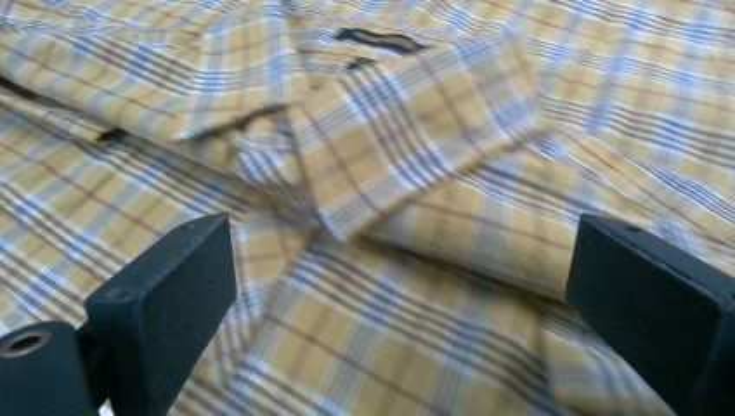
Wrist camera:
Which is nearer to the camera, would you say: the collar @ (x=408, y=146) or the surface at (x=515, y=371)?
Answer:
The surface at (x=515, y=371) sits closer.
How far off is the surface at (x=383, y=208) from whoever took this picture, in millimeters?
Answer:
Looks like 142mm.
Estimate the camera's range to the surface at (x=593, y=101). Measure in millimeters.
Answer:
Maybe 184mm.
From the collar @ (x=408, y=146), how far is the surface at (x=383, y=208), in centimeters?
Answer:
Just about 2.8cm.
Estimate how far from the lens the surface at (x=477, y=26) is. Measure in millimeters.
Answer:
229mm, roughly.
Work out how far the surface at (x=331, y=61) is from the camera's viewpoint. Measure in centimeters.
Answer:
I'd estimate 19.9cm.
